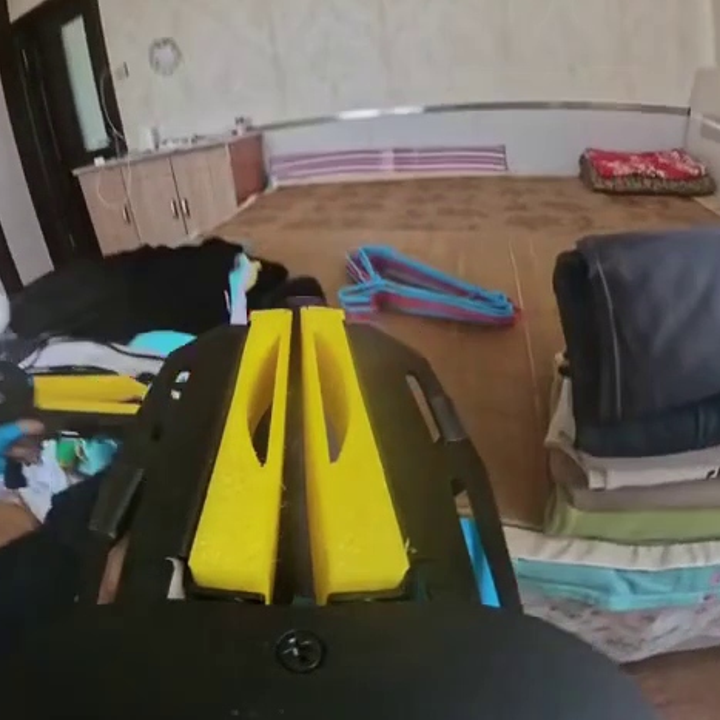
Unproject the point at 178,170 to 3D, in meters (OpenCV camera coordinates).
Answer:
(-1.168, -1.222, 2.445)

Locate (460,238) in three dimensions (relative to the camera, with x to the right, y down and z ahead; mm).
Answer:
(376, -439, 1530)

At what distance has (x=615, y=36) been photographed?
1.86 m

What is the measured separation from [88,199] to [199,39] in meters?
1.47

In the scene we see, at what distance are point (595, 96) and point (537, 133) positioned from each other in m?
0.45

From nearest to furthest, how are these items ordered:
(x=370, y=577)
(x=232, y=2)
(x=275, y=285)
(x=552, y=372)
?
(x=370, y=577) → (x=552, y=372) → (x=275, y=285) → (x=232, y=2)

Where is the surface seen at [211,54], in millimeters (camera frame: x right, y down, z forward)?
(-995, -2133, 2414)

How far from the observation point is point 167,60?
2482 mm

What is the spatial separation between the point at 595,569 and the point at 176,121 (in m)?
3.50

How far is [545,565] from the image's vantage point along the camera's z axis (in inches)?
20.01

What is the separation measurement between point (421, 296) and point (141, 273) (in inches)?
30.73

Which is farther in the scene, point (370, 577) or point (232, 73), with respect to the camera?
point (232, 73)

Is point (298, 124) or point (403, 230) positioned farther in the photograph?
point (298, 124)

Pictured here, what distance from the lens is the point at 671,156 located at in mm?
2032

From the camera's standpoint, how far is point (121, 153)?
9.827ft

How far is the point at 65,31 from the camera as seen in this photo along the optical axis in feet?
7.92

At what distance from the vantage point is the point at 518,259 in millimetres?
1307

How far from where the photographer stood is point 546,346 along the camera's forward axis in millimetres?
894

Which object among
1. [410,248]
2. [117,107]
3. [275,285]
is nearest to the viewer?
[275,285]

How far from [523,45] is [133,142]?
3005 mm

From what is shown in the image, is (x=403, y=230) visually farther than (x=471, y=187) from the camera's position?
No

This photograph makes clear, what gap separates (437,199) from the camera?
81.24 inches

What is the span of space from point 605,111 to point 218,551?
9.734 feet
